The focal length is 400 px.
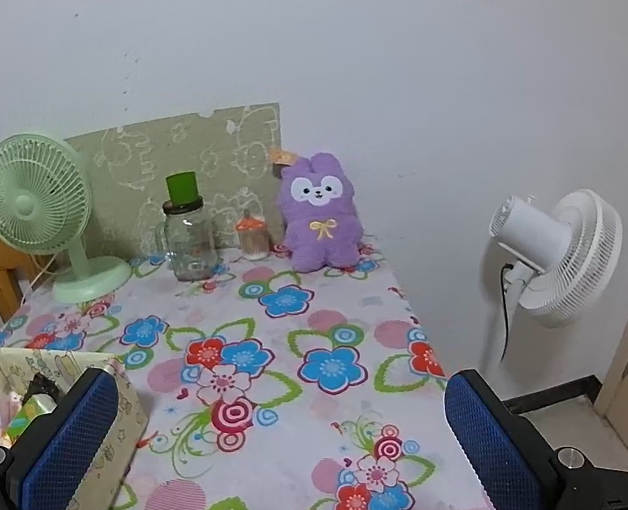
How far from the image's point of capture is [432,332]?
0.95m

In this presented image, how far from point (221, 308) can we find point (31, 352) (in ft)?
0.98

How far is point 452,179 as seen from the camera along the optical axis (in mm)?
794

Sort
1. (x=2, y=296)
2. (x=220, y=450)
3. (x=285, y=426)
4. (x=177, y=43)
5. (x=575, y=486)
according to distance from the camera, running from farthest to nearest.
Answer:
(x=2, y=296), (x=177, y=43), (x=285, y=426), (x=220, y=450), (x=575, y=486)

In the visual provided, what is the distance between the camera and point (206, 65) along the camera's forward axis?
0.66m

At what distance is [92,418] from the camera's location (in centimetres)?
8.6

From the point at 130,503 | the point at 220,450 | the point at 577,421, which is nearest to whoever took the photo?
the point at 130,503

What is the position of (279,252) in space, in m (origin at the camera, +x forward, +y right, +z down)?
(0.758, -0.065, -0.004)

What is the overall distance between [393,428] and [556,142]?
0.78 m

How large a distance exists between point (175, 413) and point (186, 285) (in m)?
0.31

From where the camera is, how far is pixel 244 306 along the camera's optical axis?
1.945 ft

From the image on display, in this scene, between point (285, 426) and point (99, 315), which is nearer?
point (285, 426)

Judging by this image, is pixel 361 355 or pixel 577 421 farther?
pixel 577 421

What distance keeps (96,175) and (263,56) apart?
41.5 centimetres

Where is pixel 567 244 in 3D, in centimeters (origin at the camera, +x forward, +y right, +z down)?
(64.7, 48.7, -2.1)

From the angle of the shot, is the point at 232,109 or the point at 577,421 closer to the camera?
the point at 232,109

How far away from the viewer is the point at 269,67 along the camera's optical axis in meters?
0.68

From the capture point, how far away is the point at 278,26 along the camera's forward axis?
64.4 centimetres

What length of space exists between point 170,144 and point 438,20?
589mm

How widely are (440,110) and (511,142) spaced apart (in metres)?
0.19

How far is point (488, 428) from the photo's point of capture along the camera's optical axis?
8.5 centimetres

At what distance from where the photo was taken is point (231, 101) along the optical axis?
0.69m

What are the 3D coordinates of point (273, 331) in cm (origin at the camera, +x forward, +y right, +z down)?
(52.9, -5.4, 10.3)
